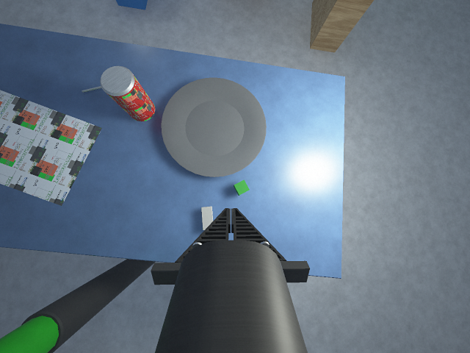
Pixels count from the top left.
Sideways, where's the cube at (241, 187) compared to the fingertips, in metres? 0.024 m to the right
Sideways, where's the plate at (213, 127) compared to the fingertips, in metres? 0.045 m to the left
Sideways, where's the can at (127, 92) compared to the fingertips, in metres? 0.205 m to the left
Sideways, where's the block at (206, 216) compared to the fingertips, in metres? 0.059 m to the left
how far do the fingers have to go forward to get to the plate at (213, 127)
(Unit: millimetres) 363 mm
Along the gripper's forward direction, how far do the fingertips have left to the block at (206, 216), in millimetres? 226 mm
